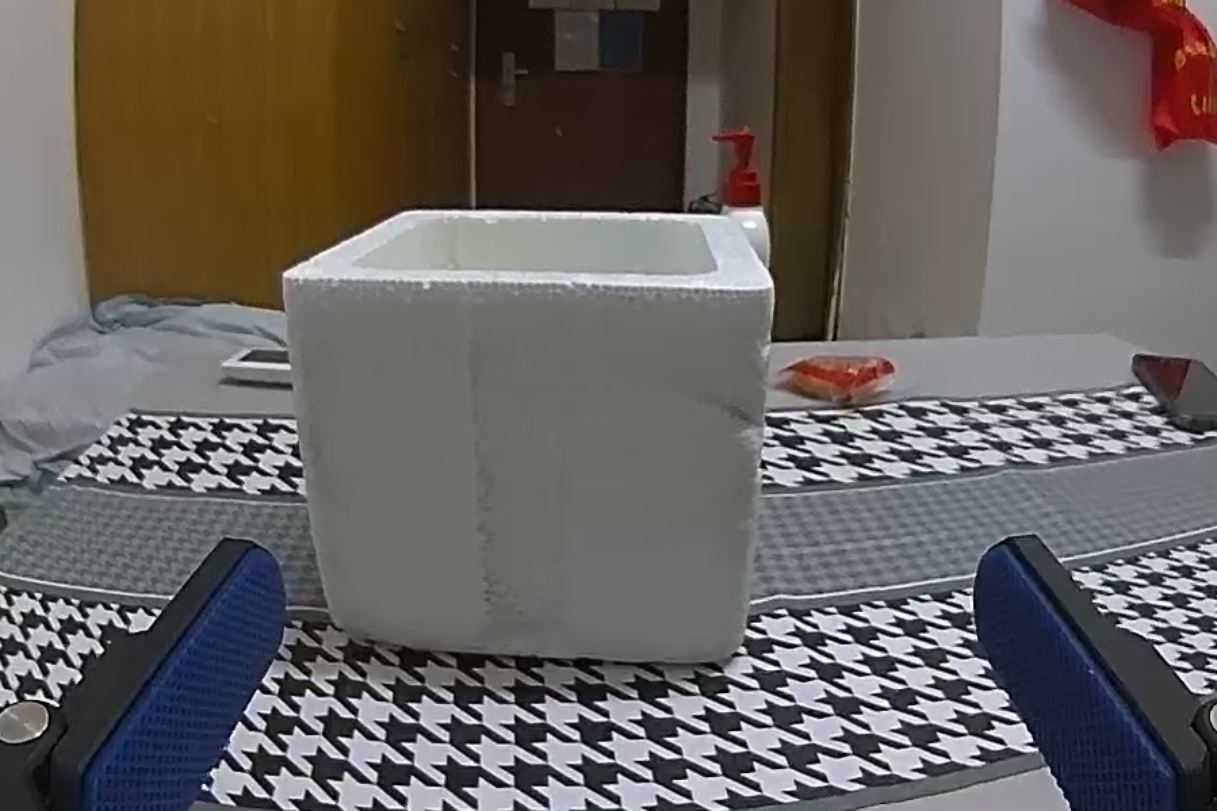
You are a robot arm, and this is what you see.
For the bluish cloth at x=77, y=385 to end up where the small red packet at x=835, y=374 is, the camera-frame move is 111 cm right, 9 cm up and 59 cm back.
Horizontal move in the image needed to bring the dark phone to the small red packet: left.
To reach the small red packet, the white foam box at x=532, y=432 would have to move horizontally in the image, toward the right.
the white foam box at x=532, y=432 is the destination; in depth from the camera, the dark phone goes closer
